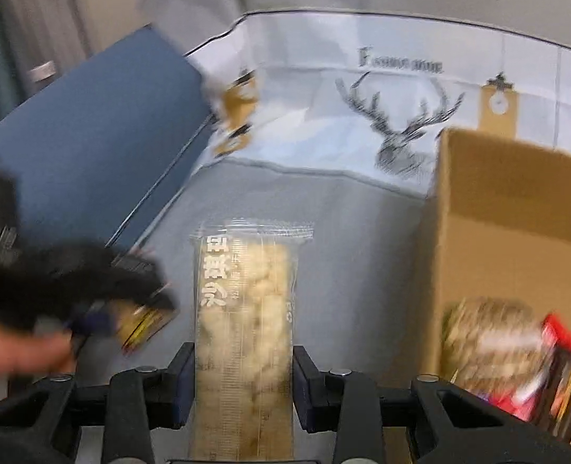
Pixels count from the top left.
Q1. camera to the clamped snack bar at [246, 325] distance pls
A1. The clamped snack bar at [246, 325] has a depth from the camera of 0.136m.

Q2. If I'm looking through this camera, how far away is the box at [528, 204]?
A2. The box at [528, 204] appears at a camera distance of 0.356m.

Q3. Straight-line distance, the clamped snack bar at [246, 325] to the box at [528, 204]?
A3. The segment joining the clamped snack bar at [246, 325] and the box at [528, 204] has a length of 0.354m.

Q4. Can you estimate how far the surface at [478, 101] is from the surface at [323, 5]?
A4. Measured point to point, the surface at [323, 5] and the surface at [478, 101] are 0.269m apart.

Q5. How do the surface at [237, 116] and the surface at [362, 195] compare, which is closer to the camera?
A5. Of the surface at [237, 116] and the surface at [362, 195], the lower depth value goes to the surface at [362, 195].

